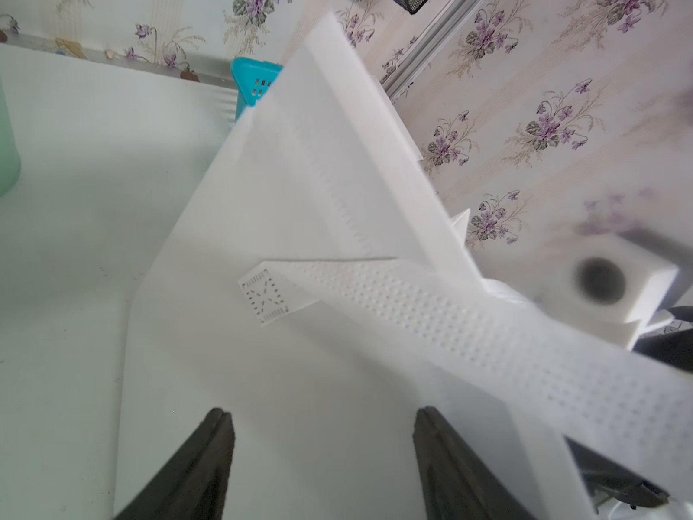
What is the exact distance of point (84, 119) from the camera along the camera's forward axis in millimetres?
312

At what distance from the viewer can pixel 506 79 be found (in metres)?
0.653

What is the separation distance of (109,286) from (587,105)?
0.819m

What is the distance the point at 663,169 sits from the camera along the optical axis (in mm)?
550

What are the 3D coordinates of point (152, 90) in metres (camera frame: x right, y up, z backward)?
(-0.270, 0.220, -0.384)

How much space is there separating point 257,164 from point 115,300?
25.3 centimetres

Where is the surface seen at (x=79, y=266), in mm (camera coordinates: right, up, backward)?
(-254, -6, -259)

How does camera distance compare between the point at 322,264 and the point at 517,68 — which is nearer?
the point at 322,264

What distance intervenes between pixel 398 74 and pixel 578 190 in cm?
48.4

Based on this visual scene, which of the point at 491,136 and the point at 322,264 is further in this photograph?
the point at 491,136

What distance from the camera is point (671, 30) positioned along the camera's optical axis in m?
0.511

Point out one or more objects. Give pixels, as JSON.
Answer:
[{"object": "white bag wall", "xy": [275, 359]}]

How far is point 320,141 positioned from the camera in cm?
9.3

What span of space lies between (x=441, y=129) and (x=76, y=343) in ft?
2.614

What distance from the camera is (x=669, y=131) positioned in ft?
1.759

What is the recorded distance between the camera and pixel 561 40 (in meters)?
0.589

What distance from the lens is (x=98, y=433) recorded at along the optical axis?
227 millimetres

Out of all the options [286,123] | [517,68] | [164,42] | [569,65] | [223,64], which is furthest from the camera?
[517,68]
